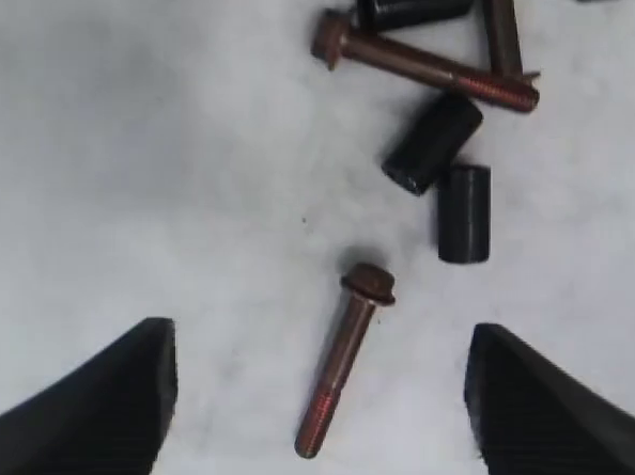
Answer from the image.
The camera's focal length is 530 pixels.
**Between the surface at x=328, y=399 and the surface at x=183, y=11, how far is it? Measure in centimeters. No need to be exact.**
14 cm

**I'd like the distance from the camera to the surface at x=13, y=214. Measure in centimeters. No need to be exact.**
17 cm

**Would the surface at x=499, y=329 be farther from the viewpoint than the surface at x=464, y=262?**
no

